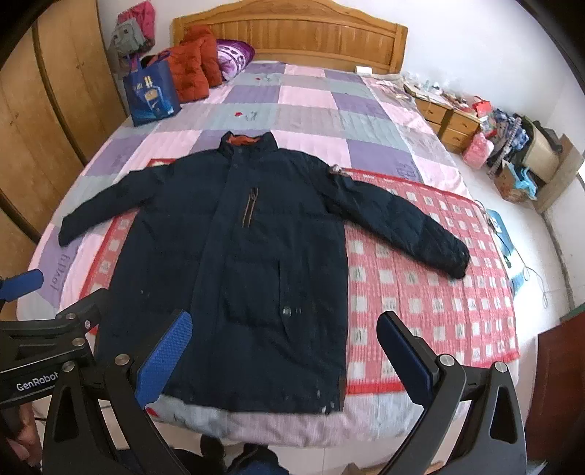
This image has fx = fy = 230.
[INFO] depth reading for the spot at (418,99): 136 cm
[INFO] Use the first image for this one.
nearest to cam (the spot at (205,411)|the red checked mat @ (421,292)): the spot at (205,411)
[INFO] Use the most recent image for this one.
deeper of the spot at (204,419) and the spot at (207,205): the spot at (207,205)
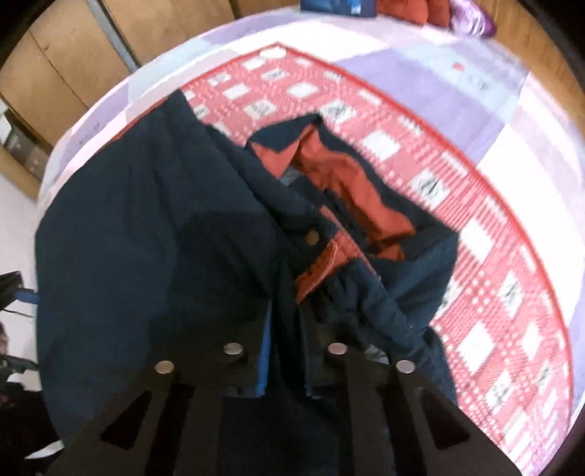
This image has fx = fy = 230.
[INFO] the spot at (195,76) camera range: 41 cm
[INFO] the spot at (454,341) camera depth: 16 cm
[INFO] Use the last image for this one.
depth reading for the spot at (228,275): 14 cm
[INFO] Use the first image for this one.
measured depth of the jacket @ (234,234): 58 cm
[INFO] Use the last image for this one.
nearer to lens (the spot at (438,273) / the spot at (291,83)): the spot at (438,273)
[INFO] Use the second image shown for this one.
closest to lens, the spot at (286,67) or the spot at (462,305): the spot at (462,305)
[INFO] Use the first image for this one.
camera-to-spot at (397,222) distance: 61 cm
